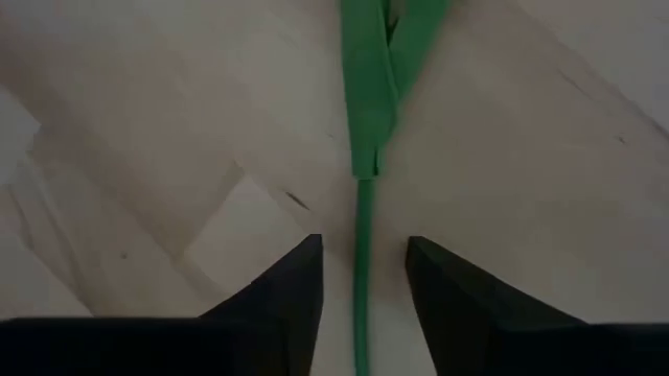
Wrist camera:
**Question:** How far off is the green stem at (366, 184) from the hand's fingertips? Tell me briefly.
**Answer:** Distance from the claw tips to the green stem at (366, 184) is estimated at 0.8 inches.

